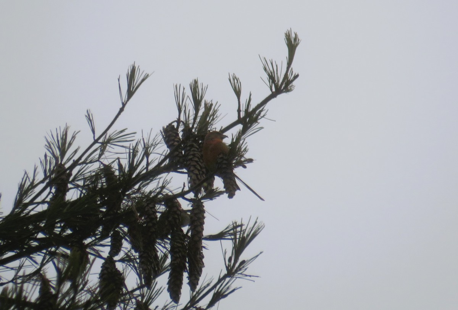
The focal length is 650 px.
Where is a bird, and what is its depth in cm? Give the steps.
Pixel: (215, 151)
Endpoints: (205, 135), (262, 200)
Span in pixels = √((262 - 205)² + (200 - 135)²) = 86 px
Actual span ≈ 13.2 cm
Depth = focal length · actual span / span in pixels = 650 · 13.2 / 86 = 99.8 cm
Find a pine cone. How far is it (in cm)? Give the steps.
Pixel: (196, 244)
Endpoints: (193, 291), (197, 201)
Span in pixels = √((197 - 193)² + (291 - 201)²) = 90 px
Actual span ≈ 14.3 cm
Depth = focal length · actual span / span in pixels = 650 · 14.3 / 90 = 103.3 cm
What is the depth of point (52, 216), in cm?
99.2
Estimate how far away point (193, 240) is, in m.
1.031
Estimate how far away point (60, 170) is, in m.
1.146
